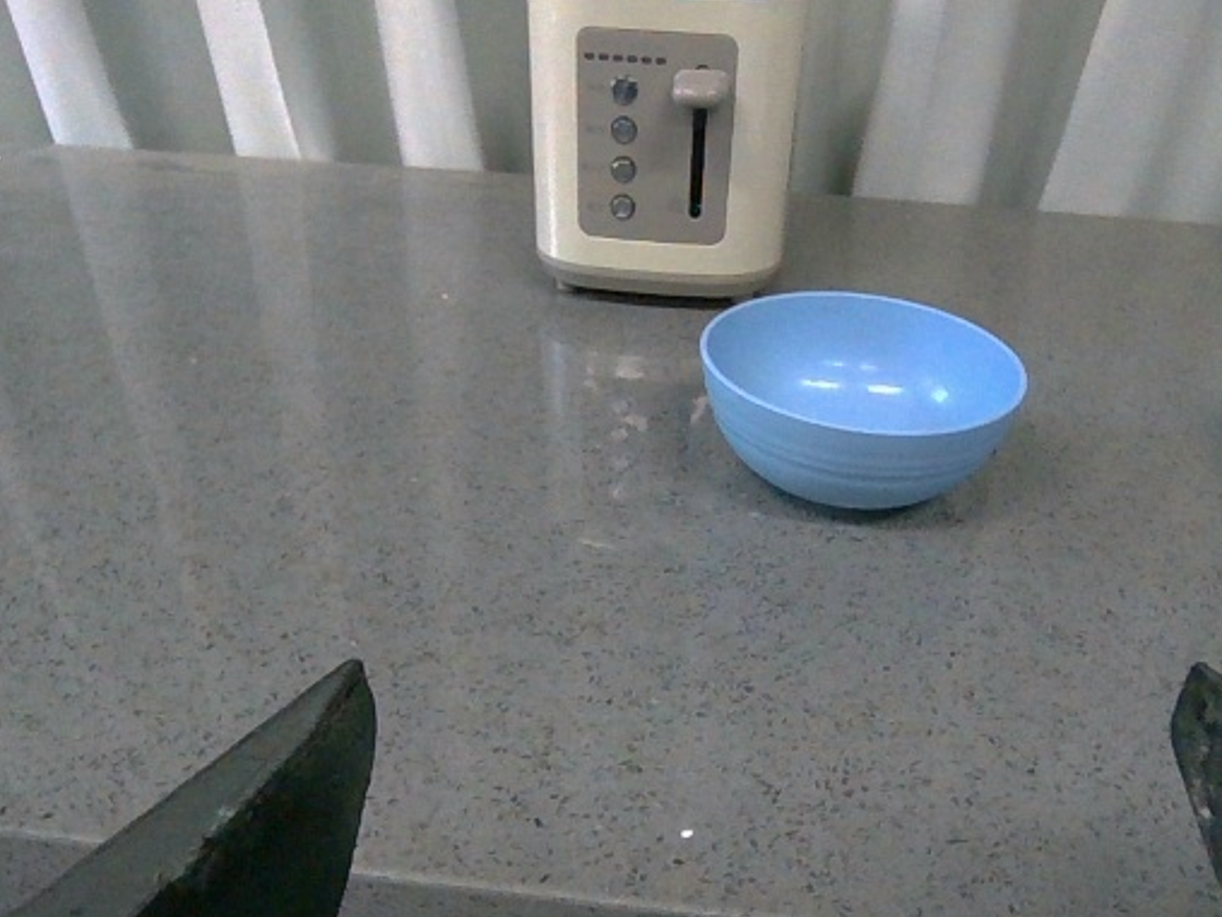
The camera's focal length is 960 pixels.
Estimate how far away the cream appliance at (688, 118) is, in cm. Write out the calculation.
True span ≈ 14.2 cm
Edges: (532, 112), (792, 122)
Span in the image = √((792 - 532)² + (122 - 112)²) = 260 px
Distance from the camera = focal length · true span / span in the image = 960 · 14.2 / 260 = 52.4 cm
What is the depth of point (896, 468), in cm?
35.2
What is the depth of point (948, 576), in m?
0.363
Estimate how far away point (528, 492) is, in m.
0.400
